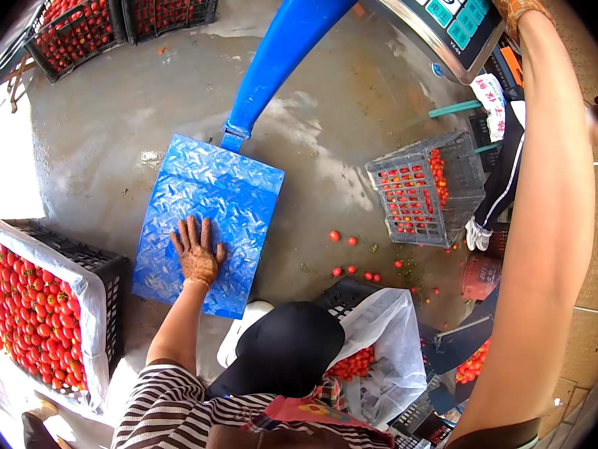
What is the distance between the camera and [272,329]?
0.353 m

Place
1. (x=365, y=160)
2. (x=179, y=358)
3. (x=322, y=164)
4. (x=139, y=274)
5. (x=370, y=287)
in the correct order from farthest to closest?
(x=365, y=160) → (x=322, y=164) → (x=370, y=287) → (x=139, y=274) → (x=179, y=358)

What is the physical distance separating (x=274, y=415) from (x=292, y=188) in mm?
603

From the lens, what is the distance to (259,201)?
1.799 ft

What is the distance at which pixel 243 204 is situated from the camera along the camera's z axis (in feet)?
1.740

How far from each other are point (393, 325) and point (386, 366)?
275 mm

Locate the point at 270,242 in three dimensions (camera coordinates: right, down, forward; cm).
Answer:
(-8.6, 5.4, 68.1)

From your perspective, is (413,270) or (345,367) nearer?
(345,367)

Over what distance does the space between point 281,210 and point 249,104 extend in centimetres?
35.5

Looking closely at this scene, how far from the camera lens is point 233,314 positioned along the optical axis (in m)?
0.529

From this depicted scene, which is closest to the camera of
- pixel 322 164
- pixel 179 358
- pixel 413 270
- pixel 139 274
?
pixel 179 358

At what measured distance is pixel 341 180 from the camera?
2.532ft

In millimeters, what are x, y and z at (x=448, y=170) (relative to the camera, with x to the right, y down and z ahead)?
(736, -272, 937)

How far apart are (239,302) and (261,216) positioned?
0.728 feet

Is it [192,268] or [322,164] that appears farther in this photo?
[322,164]

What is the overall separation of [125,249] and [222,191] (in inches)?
13.00

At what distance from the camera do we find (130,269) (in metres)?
0.489

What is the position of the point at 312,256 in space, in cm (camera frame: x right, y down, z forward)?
(4.4, 10.3, 72.7)

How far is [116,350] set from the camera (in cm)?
44.2

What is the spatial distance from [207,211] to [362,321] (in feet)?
1.511

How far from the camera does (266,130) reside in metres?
0.651

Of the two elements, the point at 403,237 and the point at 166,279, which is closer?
the point at 166,279

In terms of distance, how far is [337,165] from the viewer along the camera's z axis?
0.767 m
